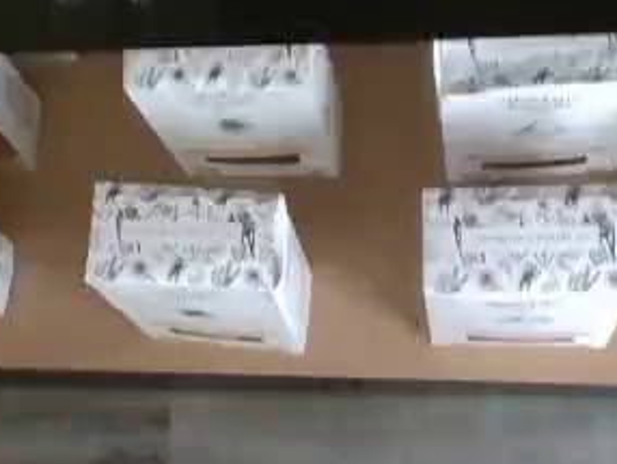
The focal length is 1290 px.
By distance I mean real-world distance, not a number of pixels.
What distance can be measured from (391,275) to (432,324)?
0.11 meters

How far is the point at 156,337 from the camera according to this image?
0.99 meters

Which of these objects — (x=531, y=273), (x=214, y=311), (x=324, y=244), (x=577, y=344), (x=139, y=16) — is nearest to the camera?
(x=139, y=16)

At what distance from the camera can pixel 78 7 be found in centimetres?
37.3

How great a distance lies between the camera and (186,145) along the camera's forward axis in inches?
37.65

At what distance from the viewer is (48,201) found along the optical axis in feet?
3.43

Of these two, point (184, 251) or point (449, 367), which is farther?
point (449, 367)

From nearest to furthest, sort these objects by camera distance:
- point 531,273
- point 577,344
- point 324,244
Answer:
point 531,273
point 577,344
point 324,244

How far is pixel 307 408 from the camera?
1041 mm

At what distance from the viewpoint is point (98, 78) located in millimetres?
1077

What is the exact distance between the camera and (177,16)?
0.38 metres

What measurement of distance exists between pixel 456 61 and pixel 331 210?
23.6 centimetres

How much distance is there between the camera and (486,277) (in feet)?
2.59

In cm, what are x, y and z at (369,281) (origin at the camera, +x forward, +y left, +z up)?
(99.4, -4.7, -3.8)

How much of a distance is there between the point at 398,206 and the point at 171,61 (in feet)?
0.79

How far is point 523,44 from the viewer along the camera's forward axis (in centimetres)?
79.8

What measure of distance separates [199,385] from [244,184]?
0.557 feet

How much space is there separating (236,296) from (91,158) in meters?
0.29

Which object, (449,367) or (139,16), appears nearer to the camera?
(139,16)

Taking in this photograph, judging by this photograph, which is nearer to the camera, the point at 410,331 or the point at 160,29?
the point at 160,29

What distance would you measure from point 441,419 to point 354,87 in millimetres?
269

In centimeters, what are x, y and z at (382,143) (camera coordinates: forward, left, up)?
(102.4, -5.7, 6.8)

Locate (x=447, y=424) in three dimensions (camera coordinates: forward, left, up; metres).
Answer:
(1.023, -0.109, -0.150)
